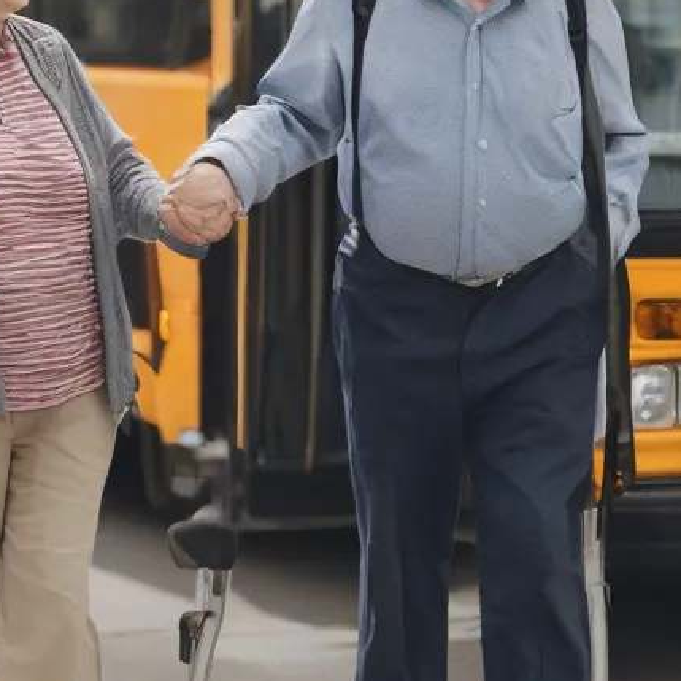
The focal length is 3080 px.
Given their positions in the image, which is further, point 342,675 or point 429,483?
point 342,675

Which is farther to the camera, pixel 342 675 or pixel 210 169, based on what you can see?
pixel 342 675

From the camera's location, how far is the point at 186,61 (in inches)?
322

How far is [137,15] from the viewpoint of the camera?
27.7 feet

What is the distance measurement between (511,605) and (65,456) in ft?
2.58

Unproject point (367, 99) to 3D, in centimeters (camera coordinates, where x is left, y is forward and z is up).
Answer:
(-4, 498, 39)

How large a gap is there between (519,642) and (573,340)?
0.50 meters

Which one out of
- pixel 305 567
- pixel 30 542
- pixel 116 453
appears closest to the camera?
pixel 30 542

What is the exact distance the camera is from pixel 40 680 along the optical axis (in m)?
4.76

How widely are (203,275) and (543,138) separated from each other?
299cm

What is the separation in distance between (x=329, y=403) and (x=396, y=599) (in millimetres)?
2448

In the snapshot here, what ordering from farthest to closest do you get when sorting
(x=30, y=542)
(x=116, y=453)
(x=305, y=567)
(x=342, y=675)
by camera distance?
(x=116, y=453), (x=305, y=567), (x=342, y=675), (x=30, y=542)

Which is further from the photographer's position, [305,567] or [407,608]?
[305,567]

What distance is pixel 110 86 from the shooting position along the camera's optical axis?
8572mm

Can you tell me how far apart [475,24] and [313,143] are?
37cm

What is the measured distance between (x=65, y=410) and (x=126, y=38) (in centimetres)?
380

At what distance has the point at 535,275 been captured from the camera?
4.99 m

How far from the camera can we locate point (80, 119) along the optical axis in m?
4.94

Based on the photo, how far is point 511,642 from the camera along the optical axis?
16.5ft

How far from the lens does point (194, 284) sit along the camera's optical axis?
794 centimetres

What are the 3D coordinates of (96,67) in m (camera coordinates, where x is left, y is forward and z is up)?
(0.69, 8.67, 0.77)

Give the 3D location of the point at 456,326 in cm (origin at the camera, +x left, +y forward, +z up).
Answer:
(-19, 501, 2)

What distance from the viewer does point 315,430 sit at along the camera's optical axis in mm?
7612
